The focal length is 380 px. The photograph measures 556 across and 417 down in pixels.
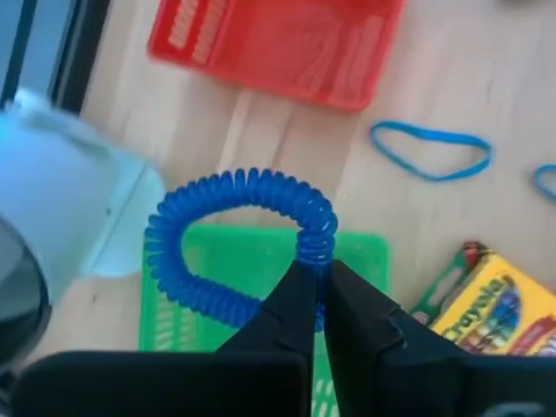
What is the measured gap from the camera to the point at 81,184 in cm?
20.7

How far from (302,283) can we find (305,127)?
0.201 meters

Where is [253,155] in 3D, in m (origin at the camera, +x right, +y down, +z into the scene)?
(-0.019, -0.040, 0.283)

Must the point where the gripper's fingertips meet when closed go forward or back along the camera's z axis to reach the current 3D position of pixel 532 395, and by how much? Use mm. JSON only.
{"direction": "back", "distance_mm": 74}

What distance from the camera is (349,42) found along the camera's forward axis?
26.5cm

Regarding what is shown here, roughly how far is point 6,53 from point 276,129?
10.94 inches

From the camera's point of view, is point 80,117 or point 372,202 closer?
point 372,202

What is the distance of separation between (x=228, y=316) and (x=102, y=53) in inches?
12.16

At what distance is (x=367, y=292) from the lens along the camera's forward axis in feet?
0.269

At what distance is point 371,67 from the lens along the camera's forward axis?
0.842 ft

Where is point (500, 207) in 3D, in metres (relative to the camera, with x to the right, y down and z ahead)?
(0.140, 0.000, 0.233)

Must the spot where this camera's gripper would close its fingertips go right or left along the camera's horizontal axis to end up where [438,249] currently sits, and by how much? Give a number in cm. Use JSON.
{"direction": "right", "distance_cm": 9.3}

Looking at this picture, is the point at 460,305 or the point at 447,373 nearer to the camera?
the point at 447,373

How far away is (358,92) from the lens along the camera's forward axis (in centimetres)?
26.1

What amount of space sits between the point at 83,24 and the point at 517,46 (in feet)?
1.079

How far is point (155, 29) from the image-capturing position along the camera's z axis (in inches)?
9.82

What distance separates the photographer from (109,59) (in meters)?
0.325

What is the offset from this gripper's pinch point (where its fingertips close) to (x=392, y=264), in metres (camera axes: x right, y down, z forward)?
(0.065, 0.018, 0.141)

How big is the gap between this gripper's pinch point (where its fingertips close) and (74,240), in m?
0.140

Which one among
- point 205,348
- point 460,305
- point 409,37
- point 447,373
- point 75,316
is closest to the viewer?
point 447,373

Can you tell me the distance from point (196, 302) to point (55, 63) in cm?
30.6

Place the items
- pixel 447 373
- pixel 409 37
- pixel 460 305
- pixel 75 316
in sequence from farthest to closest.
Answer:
pixel 75 316, pixel 409 37, pixel 460 305, pixel 447 373

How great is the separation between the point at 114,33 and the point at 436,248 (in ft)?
1.028

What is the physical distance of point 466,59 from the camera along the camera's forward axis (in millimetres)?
244

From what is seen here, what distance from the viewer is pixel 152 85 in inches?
12.27

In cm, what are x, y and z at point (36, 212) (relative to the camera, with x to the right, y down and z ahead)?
(-10.5, 0.2, 16.3)

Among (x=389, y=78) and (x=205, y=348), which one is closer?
(x=389, y=78)
